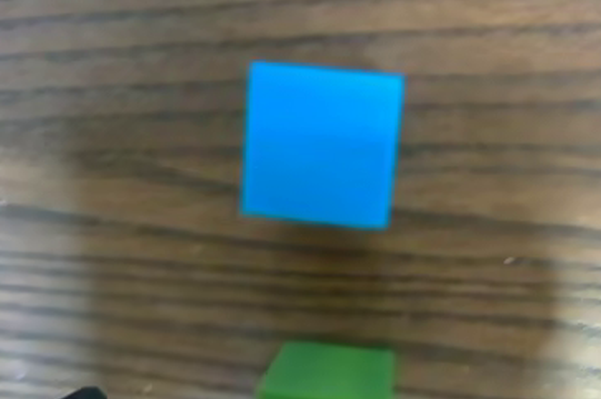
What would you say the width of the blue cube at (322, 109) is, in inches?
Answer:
1.0
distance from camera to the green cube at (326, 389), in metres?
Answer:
0.106
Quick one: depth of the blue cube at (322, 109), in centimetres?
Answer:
9.3
